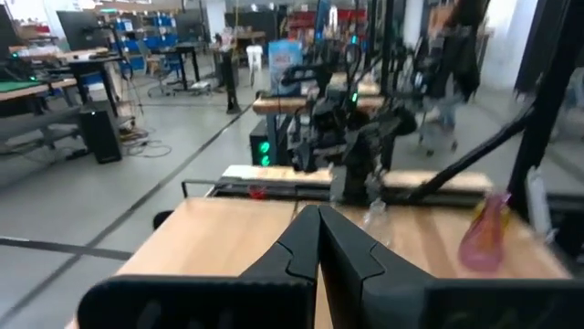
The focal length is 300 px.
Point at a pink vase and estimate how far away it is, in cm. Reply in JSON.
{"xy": [481, 243], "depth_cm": 52.1}
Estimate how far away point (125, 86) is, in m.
4.798
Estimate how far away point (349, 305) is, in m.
0.068
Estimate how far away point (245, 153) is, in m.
3.173
